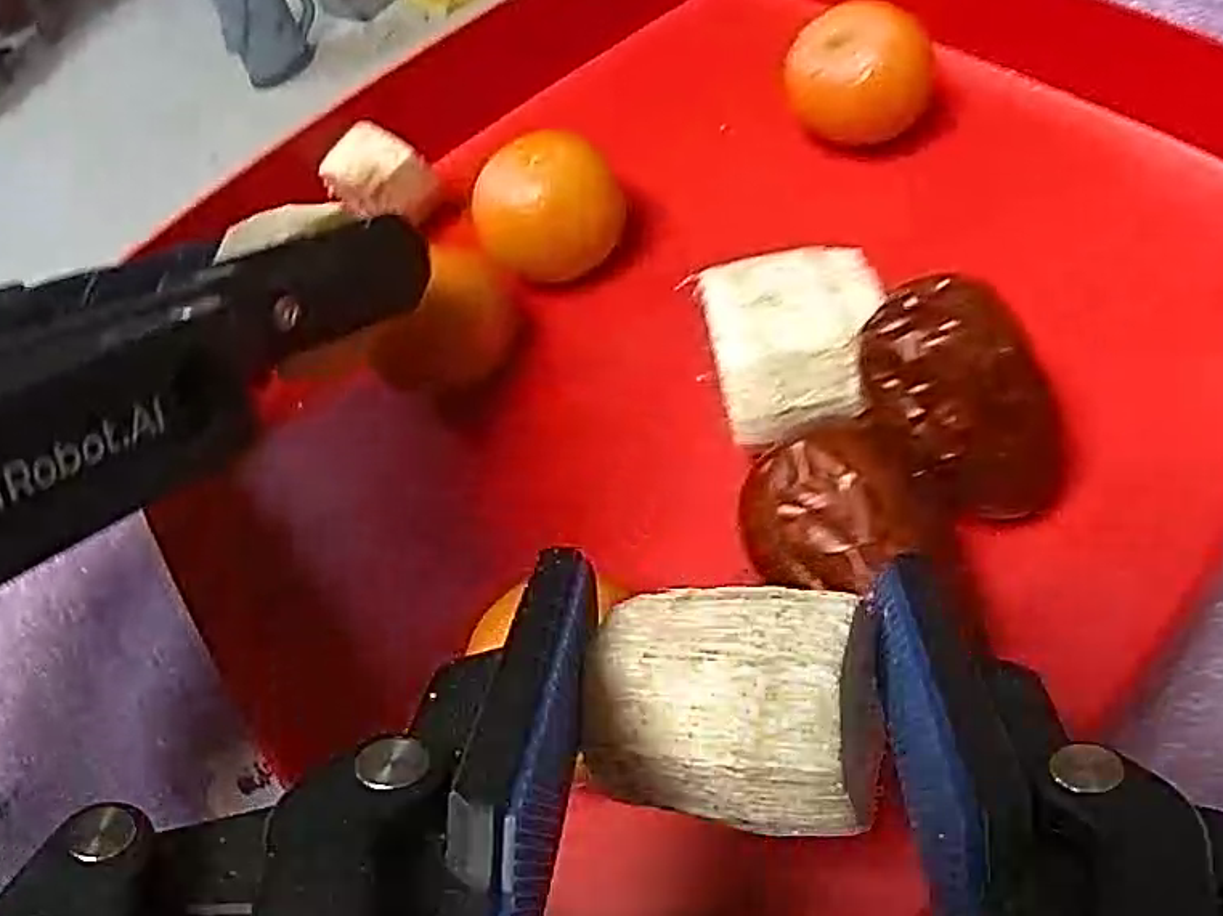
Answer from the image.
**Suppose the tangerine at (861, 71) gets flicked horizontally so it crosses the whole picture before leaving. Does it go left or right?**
Left

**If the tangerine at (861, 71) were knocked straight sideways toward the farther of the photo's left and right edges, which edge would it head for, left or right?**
Left

